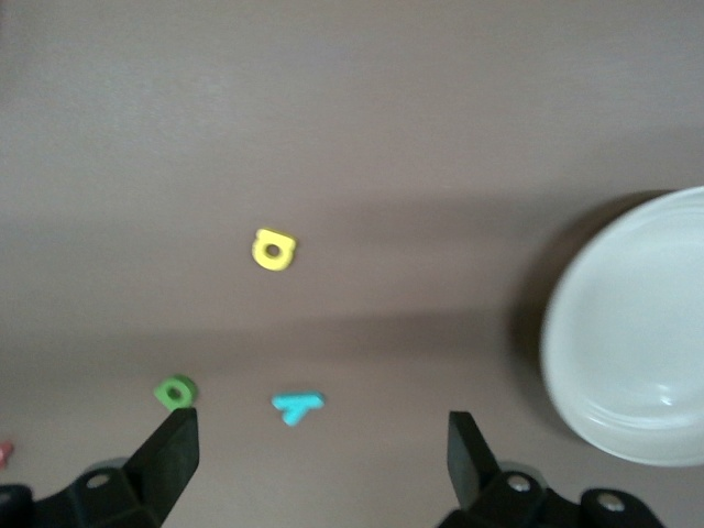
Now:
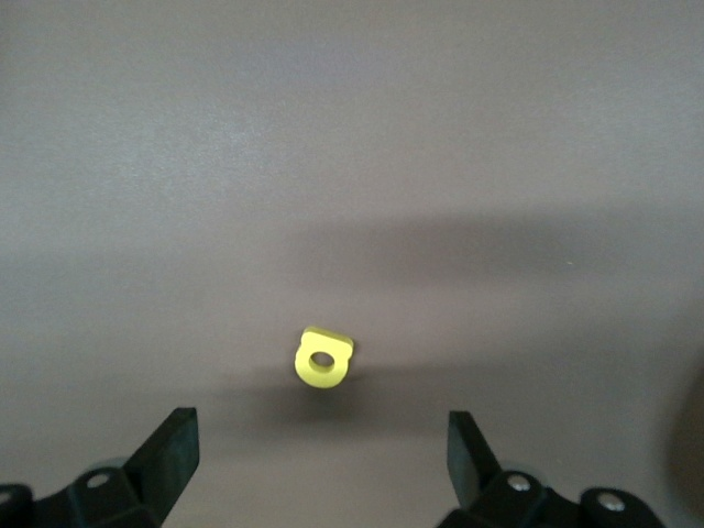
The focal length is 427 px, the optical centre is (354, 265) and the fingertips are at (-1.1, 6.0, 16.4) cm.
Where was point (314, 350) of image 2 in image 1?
[267, 243]
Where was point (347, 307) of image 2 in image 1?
[291, 214]
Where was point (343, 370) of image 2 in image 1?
[289, 258]
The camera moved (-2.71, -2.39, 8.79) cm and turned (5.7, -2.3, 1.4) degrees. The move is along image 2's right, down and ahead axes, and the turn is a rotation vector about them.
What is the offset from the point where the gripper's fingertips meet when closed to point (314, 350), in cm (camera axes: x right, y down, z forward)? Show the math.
Match in image 1: (267, 243)
Lens distortion: small
With the camera's turn undone = (267, 243) rotated by (-5.7, 2.3, -1.4) degrees = (285, 287)
Disparity in y = 287 - 350 = -63 px
Pixels from centre = 287 - 265 = 22 px
Depth = (focal length * move down - pixels from centre * move ahead) / disparity = (427 * (-2.39) - 22 * 8.79) / (-63) = (-1020.53 - 193.38) / (-63) = -1213.91 / (-63) = 19.3 cm
Right of the camera = (x - centre x) * depth / focal length = (314 - 354) * 19.3 / 427 = -1.8 cm
Down from the camera = (y - centre y) * depth / focal length = (350 - 265) * 19.3 / 427 = 3.8 cm
From the fingertips = (right, down, depth) - fingertips = (-1.8, 3.8, 19.3) - (-1.1, 6.0, 16.4) = (-0.7, -2.2, 2.9) cm
Is that point where the fingertips would close? no
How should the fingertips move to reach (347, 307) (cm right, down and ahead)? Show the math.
Match in image 1: (291, 214)
Lens distortion: small
With the camera's turn undone = (291, 214) rotated by (-5.7, 2.3, -1.4) degrees = (308, 258)
Disparity in y = 258 - 307 = -49 px
Pixels from centre = 258 - 265 = -7 px
Depth = (focal length * move down - pixels from centre * move ahead) / disparity = (427 * (-2.39) - (-7) * 8.79) / (-49) = (-1020.53 - (-61.53)) / (-49) = -959 / (-49) = 19.6 cm
Right of the camera = (x - centre x) * depth / focal length = (347 - 354) * 19.6 / 427 = -0.3 cm
Down from the camera = (y - centre y) * depth / focal length = (307 - 265) * 19.6 / 427 = 1.9 cm
From the fingertips = (right, down, depth) - fingertips = (-0.3, 1.9, 19.6) - (-1.1, 6.0, 16.4) = (0.8, -4.1, 3.2) cm
Is that point where the fingertips would close? no
